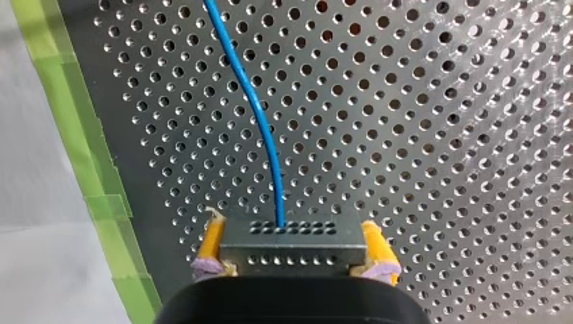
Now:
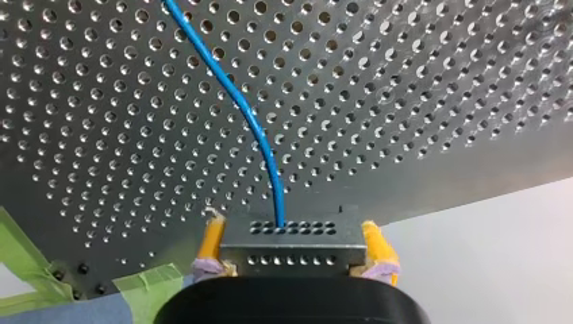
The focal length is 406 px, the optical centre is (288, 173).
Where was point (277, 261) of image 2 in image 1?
moved
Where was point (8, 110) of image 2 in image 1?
[192, 219]
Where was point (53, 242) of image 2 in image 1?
out of view
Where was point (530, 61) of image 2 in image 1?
out of view
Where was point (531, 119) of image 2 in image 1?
out of view
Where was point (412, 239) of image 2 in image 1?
out of view
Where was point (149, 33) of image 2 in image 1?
[328, 179]
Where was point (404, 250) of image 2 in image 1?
out of view
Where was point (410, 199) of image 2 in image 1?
out of view
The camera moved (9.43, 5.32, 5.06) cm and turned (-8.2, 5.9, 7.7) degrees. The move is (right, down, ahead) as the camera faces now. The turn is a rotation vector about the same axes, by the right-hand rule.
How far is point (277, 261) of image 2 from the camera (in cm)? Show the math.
Match in image 1: it moved, so can't triangulate
Estimated depth ~ 11.2 cm
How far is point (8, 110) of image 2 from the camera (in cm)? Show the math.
Match in image 1: (192, 219)
Lens distortion: small
Without the rotation = (192, 219) rotated by (8.2, -5.9, -7.7) degrees = (151, 177)
Parallax in x = 151 - 8 = 143 px
Pixels from centre = 151 - 288 = -137 px
Depth = (focal length * move right - pixels from centre * move ahead) / parallax = (406 * 9.43 - (-137) * 5.06) / 143 = (3828.58 - (-693.22)) / 143 = 4521.8 / 143 = 31.6 cm
